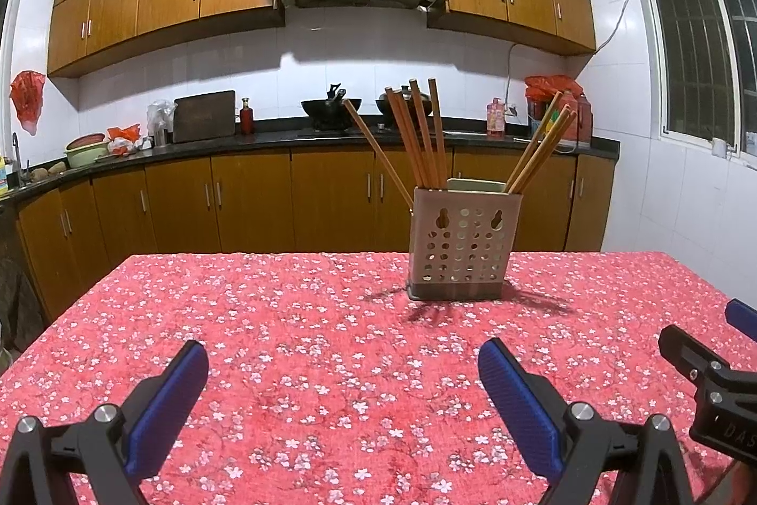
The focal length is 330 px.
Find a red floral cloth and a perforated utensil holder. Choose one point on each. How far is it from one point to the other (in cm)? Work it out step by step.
Red floral cloth: at (344, 455), depth ≈ 20.7 cm
Perforated utensil holder: at (463, 228), depth ≈ 36.8 cm
Difference across the image ≈ 22.4 cm
Depth difference = 36.8 - 20.7 = 16.1 cm
Straight-line distance = sqrt(difference across the image^2 + depth difference^2) = sqrt(22.4^2 + 16.1^2) = 27.6 cm
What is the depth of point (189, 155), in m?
1.388
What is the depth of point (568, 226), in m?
1.624
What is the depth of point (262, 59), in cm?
172.8
